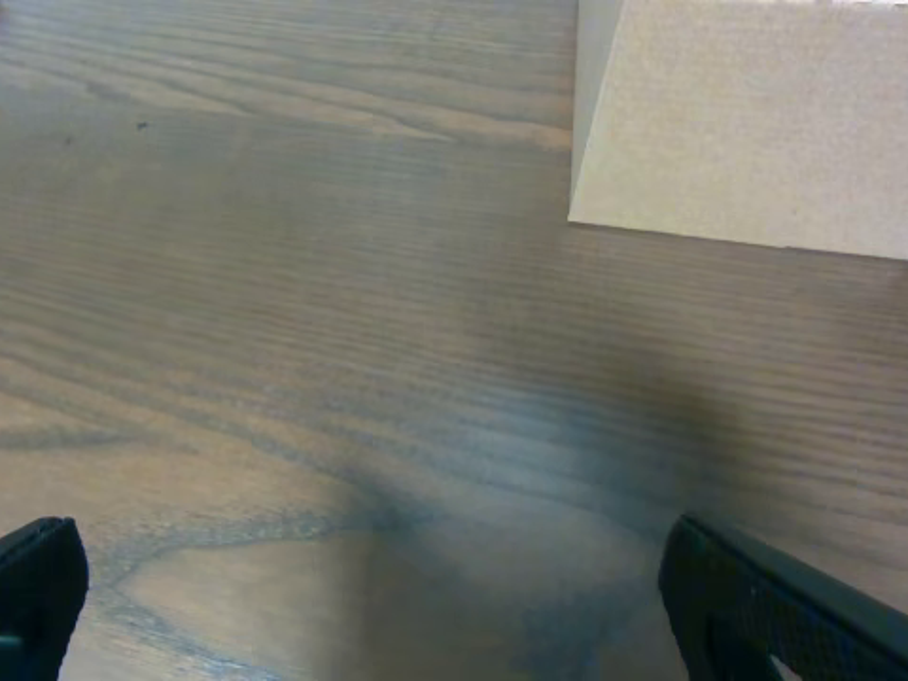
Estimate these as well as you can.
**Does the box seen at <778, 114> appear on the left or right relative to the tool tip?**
right

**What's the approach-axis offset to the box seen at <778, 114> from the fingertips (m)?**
0.142

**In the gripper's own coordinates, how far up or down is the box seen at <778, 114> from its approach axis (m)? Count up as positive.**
0.055

